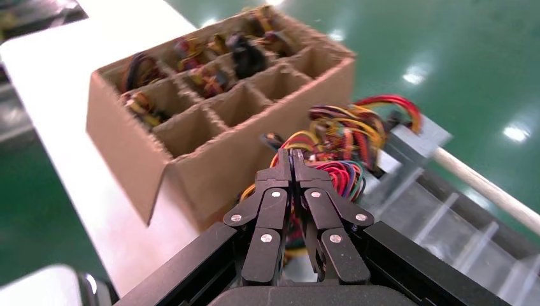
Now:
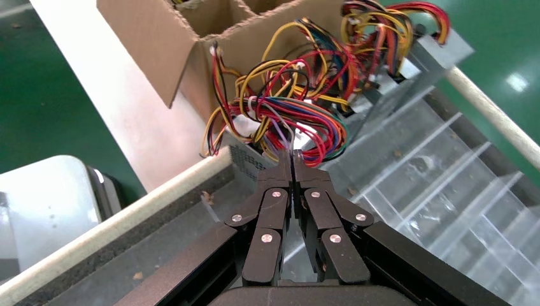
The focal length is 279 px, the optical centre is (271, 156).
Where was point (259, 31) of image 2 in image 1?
[232, 145]
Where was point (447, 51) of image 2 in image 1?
[424, 139]
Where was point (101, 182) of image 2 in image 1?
[94, 292]
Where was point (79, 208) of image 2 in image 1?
out of view
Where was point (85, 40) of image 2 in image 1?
[79, 156]
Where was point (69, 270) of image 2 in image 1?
out of view
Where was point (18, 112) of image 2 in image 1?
[21, 221]
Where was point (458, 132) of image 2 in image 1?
[461, 213]
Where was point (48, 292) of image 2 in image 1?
out of view
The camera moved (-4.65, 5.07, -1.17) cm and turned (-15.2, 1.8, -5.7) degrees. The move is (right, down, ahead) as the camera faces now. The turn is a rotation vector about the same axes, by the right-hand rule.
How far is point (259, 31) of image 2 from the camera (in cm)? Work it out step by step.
In image 1: (232, 145)
Lens distortion: small
Corrected for the turn = (232, 145) rotated by (15.2, -1.8, 5.7) degrees = (226, 64)
Disparity in x = 226 - 259 = -33 px
Pixels from centre = 226 - 271 = -45 px
Depth = (focal length · move right - pixels from centre · move ahead) / disparity = (279 · (-4.65) - (-45) · (-1.17)) / (-33) = (-1297.35 - 52.65) / (-33) = -1350 / (-33) = 40.9 cm
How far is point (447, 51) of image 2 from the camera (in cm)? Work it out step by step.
In image 1: (424, 139)
Lens distortion: small
Corrected for the turn = (424, 139) rotated by (15.2, -1.8, 5.7) degrees = (424, 79)
Disparity in y = 79 - 51 = 28 px
Pixels from centre = 79 - 156 = -77 px
Depth = (focal length · move down - pixels from centre · move ahead) / disparity = (279 · 5.07 - (-77) · (-1.17)) / 28 = (1414.53 - 90.09) / 28 = 1324.44 / 28 = 47.3 cm
